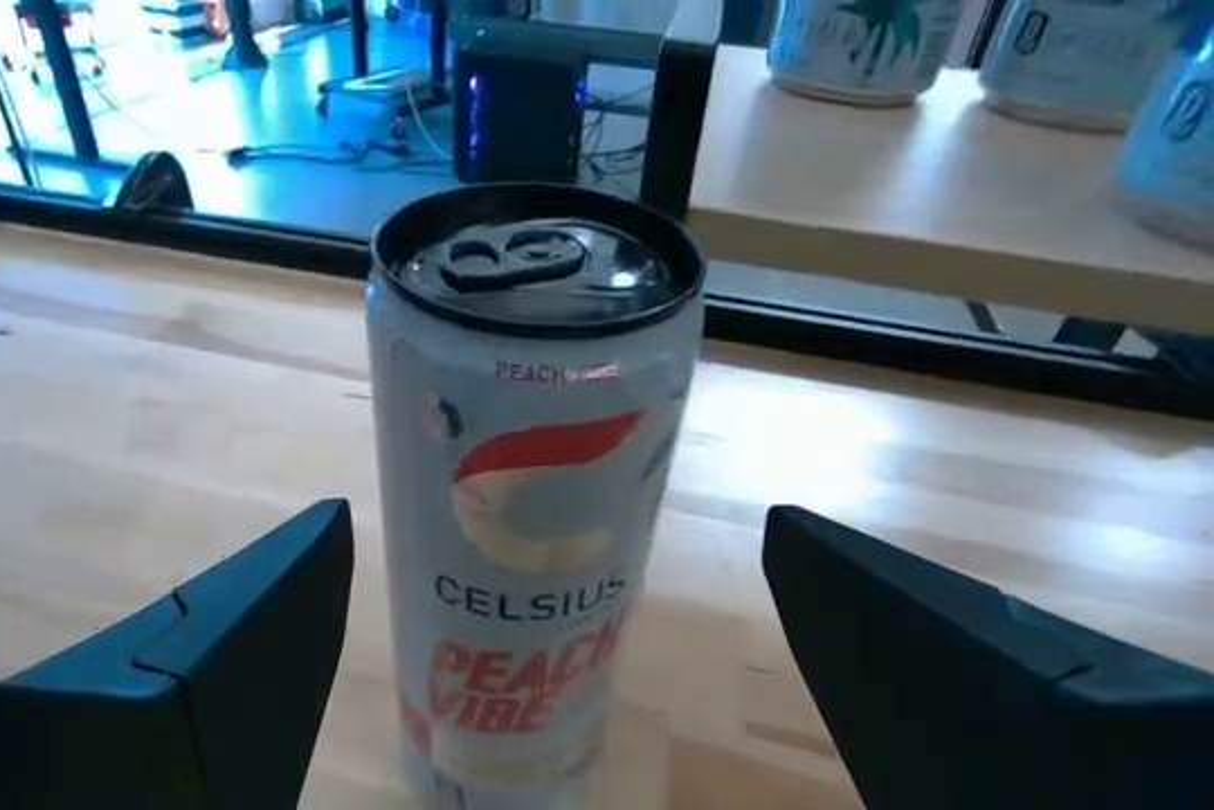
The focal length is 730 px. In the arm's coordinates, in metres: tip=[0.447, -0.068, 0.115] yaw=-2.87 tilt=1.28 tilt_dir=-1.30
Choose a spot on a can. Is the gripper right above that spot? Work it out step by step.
Can: at (531, 302)
Where the gripper would land: below the picture
Error right in the picture ≈ -0.007 m
Error up in the picture ≈ 0.023 m
Picture right, in the arm's axes = (cos(yaw), sin(yaw)) = (cos(-2.87), sin(-2.87)) = (-0.963, -0.268)
Picture up, in the arm's axes = (-sin(yaw), cos(yaw)) = (0.268, -0.963)
Move = error right · picture right + error up · picture up = -0.007 · (-0.963, -0.268) + 0.023 · (0.268, -0.963) = (0.013, -0.020) m
New position = tip + move = (0.447, -0.068) + (0.013, -0.020) = (0.460, -0.088) m
Distance to move = √(0.013² + (-0.020)²) = 0.024 m
Lined up (within 0.02 m)? 0.024 ≥ 0.02, so no
